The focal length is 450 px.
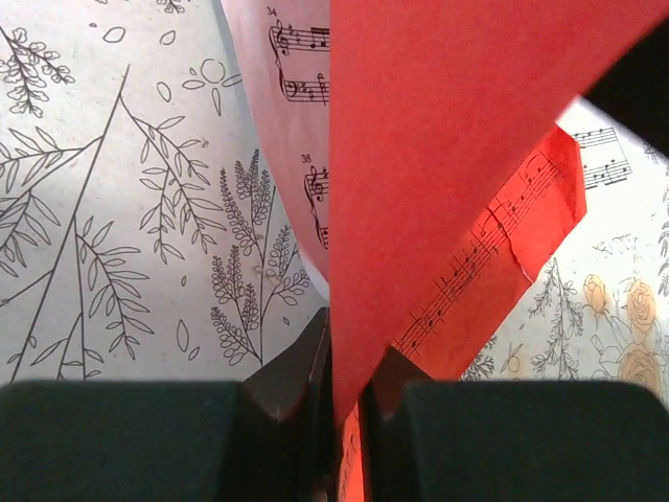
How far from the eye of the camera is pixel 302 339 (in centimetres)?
11.0

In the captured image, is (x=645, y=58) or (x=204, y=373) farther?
(x=204, y=373)

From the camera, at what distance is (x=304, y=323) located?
0.151 m

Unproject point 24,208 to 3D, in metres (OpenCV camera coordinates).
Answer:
(-0.082, -0.011, 0.121)

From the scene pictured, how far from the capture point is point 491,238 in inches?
7.20

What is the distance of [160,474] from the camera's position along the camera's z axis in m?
0.032

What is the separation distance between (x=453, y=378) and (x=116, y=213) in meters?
0.130

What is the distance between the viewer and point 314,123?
15.4cm

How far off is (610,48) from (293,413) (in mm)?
70

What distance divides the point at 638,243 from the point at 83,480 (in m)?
0.282

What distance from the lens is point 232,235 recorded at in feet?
0.474

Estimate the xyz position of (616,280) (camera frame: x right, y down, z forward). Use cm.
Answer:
(14.8, 1.6, 22.9)

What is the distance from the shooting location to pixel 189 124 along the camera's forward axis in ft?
0.467

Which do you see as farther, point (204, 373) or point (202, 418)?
point (204, 373)

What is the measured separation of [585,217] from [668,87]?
18.1 centimetres

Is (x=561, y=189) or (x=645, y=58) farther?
(x=561, y=189)

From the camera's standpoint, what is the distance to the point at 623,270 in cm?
23.2

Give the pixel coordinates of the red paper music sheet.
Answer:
[450, 136]
